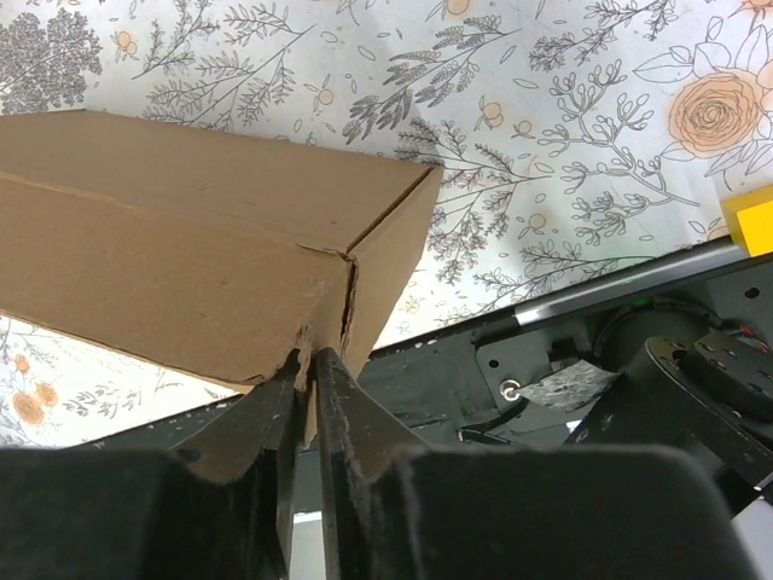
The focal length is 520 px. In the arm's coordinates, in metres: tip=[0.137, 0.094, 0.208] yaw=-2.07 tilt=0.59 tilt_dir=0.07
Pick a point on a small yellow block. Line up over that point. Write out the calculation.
Small yellow block: at (767, 214)
Going straight down, the gripper lands at: (309, 360)
Offset right in the image ~ 0.168 m
Offset up in the image ~ 0.015 m
Image right, in the arm's axes = (cos(yaw), sin(yaw)) = (cos(-2.07), sin(-2.07)) = (-0.479, -0.878)
Image up, in the arm's axes = (-sin(yaw), cos(yaw)) = (0.878, -0.479)
Move = offset right * image right + offset up * image up = 0.168 * (-0.479, -0.878) + 0.015 * (0.878, -0.479) = (-0.067, -0.155) m
Goal = tip + move = (0.137, 0.094) + (-0.067, -0.155) = (0.070, -0.061) m
Length of the move = sqrt((-0.067)**2 + (-0.155)**2) = 0.169 m
Lined up already (within 0.02 m)? 0.169 >= 0.02, so no
